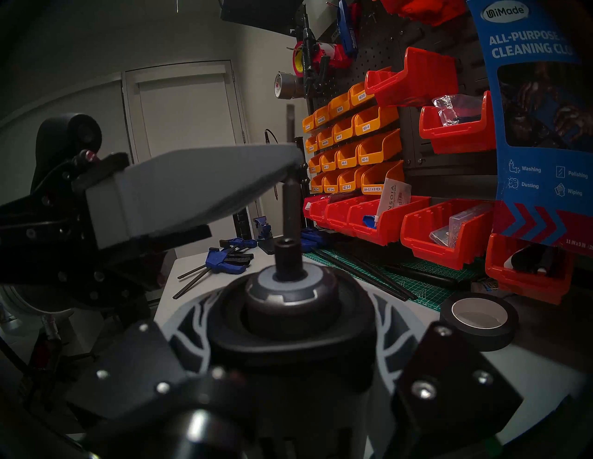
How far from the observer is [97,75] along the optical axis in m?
1.701

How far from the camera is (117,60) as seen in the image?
5.729ft

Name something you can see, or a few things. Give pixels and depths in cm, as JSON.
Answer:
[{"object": "green cutting mat", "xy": [431, 294], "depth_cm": 38.8}, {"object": "black tape roll", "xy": [479, 320], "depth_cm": 27.0}, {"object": "socket", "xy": [287, 256], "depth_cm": 8.8}]

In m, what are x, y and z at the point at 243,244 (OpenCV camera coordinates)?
(-0.181, 0.063, 0.818)

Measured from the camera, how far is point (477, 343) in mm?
243

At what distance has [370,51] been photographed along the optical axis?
0.539 metres

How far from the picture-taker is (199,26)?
77.49 inches

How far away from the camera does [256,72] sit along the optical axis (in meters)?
1.656

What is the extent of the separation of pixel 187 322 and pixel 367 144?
0.606 meters

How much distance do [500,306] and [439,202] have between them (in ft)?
0.778

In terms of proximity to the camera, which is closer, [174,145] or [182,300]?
[182,300]

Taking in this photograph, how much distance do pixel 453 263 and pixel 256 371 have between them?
0.330m

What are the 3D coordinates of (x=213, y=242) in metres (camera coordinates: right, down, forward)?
(-0.844, 0.160, 2.361)

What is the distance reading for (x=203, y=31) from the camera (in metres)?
2.002

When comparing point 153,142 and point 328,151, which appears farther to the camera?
point 153,142

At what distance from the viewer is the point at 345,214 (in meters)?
0.584

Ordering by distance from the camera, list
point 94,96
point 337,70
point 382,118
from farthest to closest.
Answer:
point 94,96 → point 337,70 → point 382,118

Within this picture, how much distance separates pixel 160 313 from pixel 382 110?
0.674 meters
